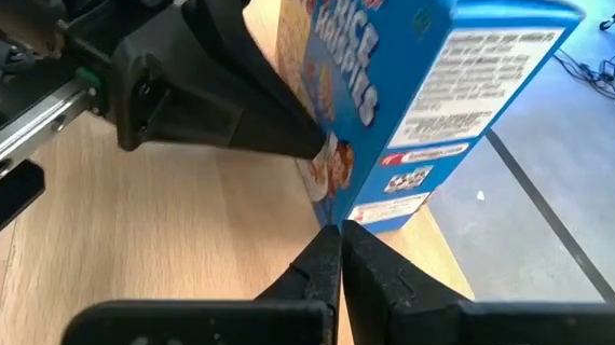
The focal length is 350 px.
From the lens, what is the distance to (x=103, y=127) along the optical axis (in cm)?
18.7

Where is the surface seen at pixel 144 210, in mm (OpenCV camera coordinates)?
(-76, 18, 163)

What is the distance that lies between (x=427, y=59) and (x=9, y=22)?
0.14 meters

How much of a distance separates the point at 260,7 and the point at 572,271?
1.68 meters

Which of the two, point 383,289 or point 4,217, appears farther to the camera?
point 4,217

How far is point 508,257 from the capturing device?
141.0 centimetres

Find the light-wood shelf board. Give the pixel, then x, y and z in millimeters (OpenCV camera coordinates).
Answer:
(173, 228), at (-62, 26, 160)

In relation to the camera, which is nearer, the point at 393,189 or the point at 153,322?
the point at 153,322

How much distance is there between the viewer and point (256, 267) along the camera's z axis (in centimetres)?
15.6

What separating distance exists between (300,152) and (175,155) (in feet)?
0.24

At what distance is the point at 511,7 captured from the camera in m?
0.08

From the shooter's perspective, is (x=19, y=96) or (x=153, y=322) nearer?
(x=153, y=322)

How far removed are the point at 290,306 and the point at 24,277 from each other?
6.03 inches

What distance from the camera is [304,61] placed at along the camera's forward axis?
16.0 cm

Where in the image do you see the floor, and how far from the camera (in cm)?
[541,217], 156.1 cm

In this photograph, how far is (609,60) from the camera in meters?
2.54

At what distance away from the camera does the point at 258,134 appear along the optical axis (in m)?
0.14

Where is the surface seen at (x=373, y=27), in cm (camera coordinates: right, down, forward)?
(2.0, -4.4, 10.5)

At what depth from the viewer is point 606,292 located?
1.38 metres
